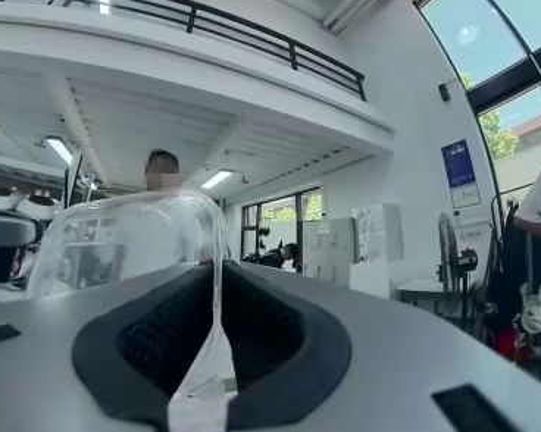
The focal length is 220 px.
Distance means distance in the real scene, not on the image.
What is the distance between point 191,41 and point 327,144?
270.9cm

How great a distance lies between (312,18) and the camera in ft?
10.669

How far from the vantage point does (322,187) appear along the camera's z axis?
4.368 metres

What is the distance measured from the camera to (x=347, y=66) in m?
3.163

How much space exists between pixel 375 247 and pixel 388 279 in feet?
1.535

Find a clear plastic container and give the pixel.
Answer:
(122, 237)

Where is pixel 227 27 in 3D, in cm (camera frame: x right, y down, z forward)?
(-42.2, -223.0, 201.0)

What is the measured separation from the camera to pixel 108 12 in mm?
1302

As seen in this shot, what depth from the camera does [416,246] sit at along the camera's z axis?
288.6 centimetres

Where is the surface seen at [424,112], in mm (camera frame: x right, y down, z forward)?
(2180, -1260, 2671)

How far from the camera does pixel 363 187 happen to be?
358.4cm

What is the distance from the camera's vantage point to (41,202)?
1079 millimetres

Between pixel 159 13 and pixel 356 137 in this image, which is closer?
pixel 159 13

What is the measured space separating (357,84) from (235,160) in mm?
2591

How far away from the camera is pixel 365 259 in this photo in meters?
3.063

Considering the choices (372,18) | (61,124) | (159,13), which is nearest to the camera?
(159,13)

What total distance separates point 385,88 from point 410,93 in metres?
0.448
